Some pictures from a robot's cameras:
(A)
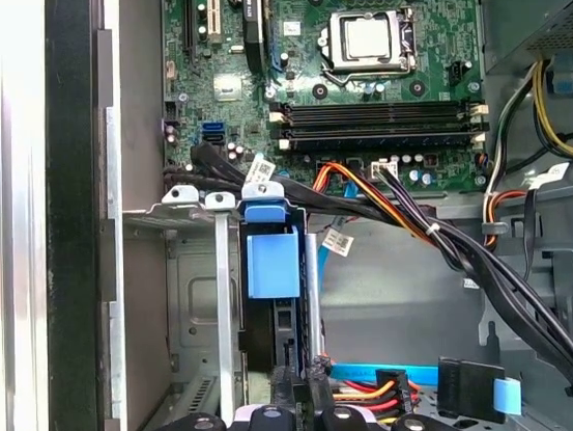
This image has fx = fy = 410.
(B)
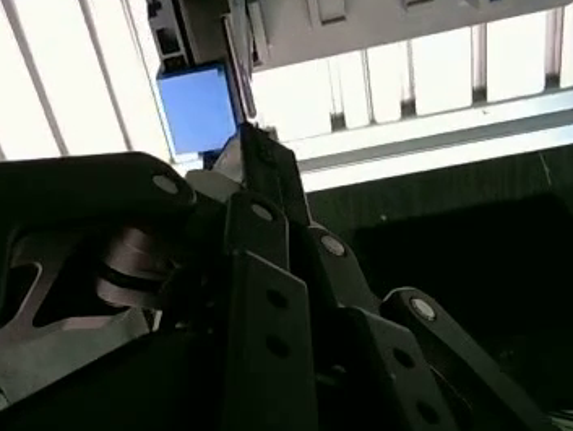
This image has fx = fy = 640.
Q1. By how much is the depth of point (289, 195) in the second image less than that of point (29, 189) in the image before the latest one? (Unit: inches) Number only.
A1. 7.3

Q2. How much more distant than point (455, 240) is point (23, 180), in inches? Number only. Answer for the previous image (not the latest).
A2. 2.7

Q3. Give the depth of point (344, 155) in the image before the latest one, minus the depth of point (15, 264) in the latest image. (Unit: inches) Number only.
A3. 8.8

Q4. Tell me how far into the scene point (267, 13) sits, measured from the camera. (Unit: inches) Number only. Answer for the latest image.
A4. 12.8

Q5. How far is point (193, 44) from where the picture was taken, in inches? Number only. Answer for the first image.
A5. 12.6

